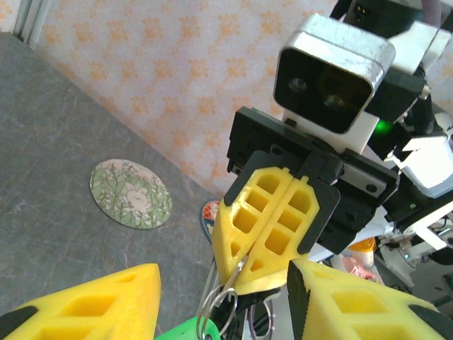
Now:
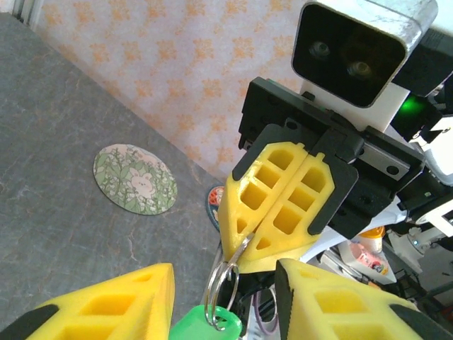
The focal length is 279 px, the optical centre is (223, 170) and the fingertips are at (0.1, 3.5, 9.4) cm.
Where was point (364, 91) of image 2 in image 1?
[340, 119]
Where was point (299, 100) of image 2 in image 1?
[281, 127]
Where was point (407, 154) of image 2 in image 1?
[383, 173]
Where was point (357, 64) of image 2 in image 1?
[332, 97]
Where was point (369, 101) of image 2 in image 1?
[344, 128]
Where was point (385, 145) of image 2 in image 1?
[363, 165]
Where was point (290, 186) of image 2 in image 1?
[279, 209]
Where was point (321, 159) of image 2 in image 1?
[306, 182]
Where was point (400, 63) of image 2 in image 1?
[368, 97]
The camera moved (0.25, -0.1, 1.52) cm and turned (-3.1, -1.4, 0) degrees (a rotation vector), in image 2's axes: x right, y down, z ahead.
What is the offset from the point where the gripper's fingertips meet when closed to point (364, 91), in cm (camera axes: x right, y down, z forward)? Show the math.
Same point in image 1: (340, 119)
Lens distortion: too large to triangulate
Depth: about 11.7 cm
Right of the camera = (x - centre x) * depth / focal length = (364 - 223) * 11.7 / 279 = 5.9 cm
Down from the camera = (y - centre y) * depth / focal length = (91 - 170) * 11.7 / 279 = -3.3 cm
Offset = (right, down, depth) - fingertips = (5.9, -3.3, 11.7) - (0.1, 3.5, 9.4) = (5.8, -6.8, 2.3) cm
Between the fingers? no
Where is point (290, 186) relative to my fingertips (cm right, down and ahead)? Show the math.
Same point in image 1: (279, 209)
Lens distortion: small
Corrected for the turn = (279, 209) rotated by (3.1, 1.4, 0) degrees = (286, 194)
Shift in y = 194 - 186 = 8 px, too small to triangulate
Depth: about 13.1 cm
Right of the camera = (x - centre x) * depth / focal length = (290 - 223) * 13.1 / 279 = 3.1 cm
Down from the camera = (y - centre y) * depth / focal length = (186 - 170) * 13.1 / 279 = 0.8 cm
Offset = (right, down, depth) - fingertips = (3.1, 0.8, 13.1) - (0.1, 3.5, 9.4) = (3.0, -2.7, 3.7) cm
Between the fingers? no
